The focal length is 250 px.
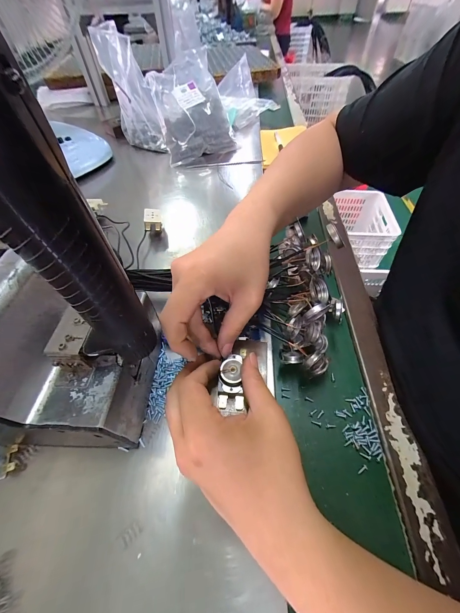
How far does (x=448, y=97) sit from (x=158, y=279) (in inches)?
12.96

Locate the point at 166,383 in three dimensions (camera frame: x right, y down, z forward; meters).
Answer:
(-0.066, 0.081, 0.258)

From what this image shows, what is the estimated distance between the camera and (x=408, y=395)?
26.5cm

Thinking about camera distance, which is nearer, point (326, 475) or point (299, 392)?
point (326, 475)

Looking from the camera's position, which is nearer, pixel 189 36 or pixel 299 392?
pixel 299 392

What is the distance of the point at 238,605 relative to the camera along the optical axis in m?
0.168

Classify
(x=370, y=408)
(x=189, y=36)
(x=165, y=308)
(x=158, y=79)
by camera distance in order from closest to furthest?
1. (x=165, y=308)
2. (x=370, y=408)
3. (x=158, y=79)
4. (x=189, y=36)

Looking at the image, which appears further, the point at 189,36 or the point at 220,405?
the point at 189,36

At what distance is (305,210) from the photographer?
1.041 ft

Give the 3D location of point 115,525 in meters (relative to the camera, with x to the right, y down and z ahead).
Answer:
(-0.090, 0.172, 0.195)

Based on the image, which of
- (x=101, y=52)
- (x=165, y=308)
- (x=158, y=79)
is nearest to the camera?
(x=165, y=308)

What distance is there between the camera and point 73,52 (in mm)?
758

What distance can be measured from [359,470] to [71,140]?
29.64 inches

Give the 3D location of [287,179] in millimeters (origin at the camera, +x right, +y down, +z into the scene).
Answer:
(67, -150, 292)

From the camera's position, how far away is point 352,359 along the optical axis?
0.961ft

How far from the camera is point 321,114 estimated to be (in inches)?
72.83

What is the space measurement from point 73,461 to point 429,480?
1.043 ft

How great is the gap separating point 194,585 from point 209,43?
6.068ft

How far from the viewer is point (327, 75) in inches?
70.82

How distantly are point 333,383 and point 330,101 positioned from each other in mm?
2339

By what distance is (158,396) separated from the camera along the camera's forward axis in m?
0.252

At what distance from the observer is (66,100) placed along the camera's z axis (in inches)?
32.39

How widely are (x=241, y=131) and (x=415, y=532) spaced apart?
0.804 m
